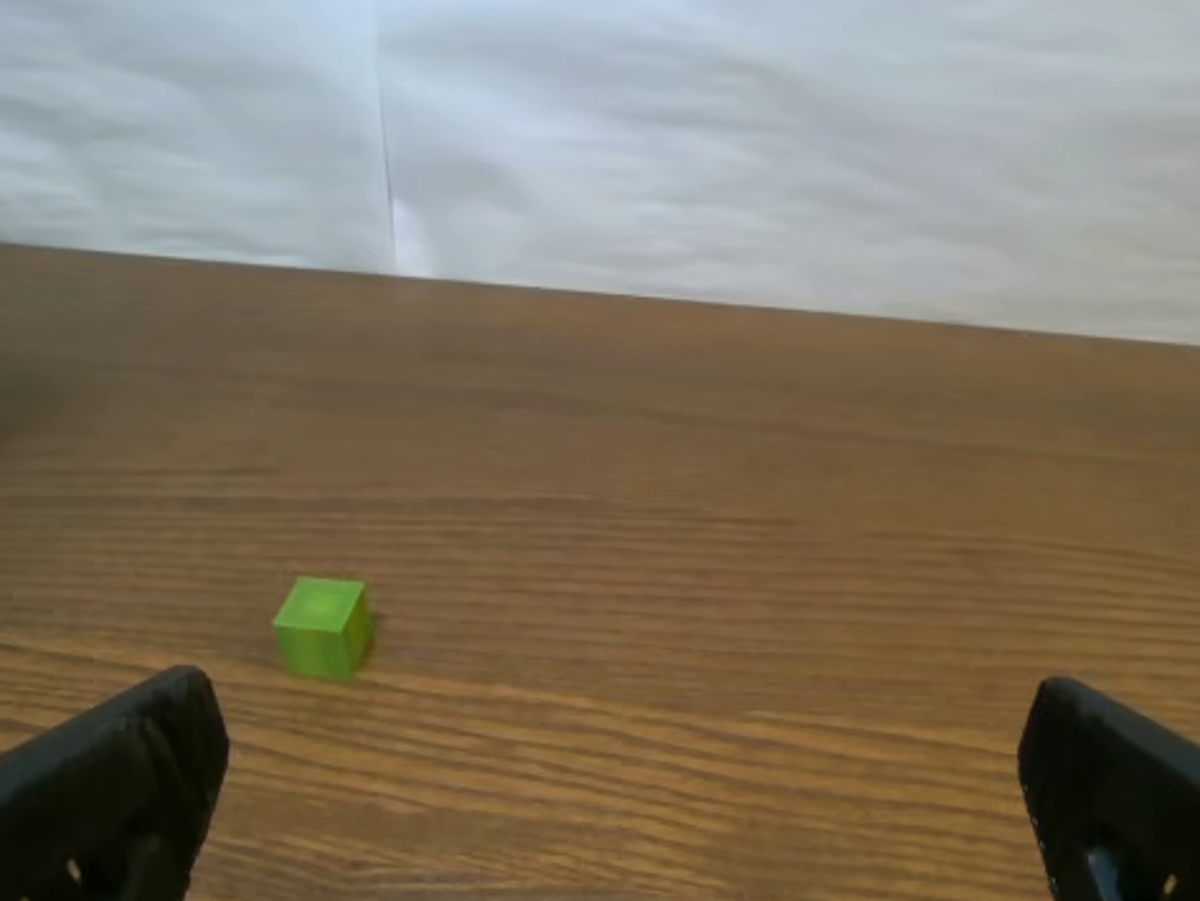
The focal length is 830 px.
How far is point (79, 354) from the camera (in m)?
0.515
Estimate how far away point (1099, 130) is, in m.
0.539
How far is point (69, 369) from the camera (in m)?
0.500
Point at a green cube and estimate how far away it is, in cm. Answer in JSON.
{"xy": [326, 620], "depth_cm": 31.0}
